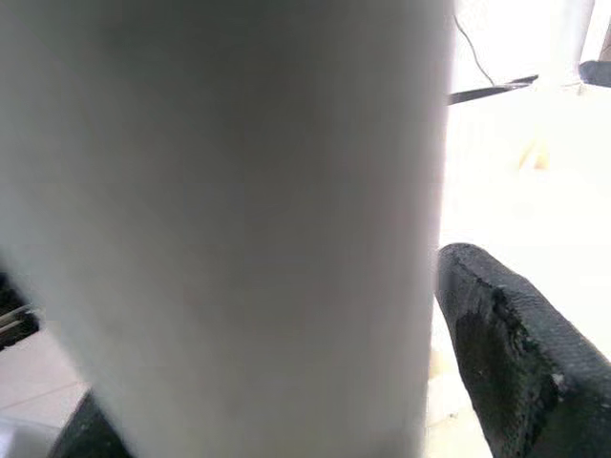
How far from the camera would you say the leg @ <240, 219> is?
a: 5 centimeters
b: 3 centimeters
a
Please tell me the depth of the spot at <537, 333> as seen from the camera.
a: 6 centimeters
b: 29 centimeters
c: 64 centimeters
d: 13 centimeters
a
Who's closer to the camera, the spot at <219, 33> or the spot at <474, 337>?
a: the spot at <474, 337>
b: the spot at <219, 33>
b
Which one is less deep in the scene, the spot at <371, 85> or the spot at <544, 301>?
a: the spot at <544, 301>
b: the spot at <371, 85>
b
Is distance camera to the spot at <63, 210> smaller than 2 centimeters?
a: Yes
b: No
b
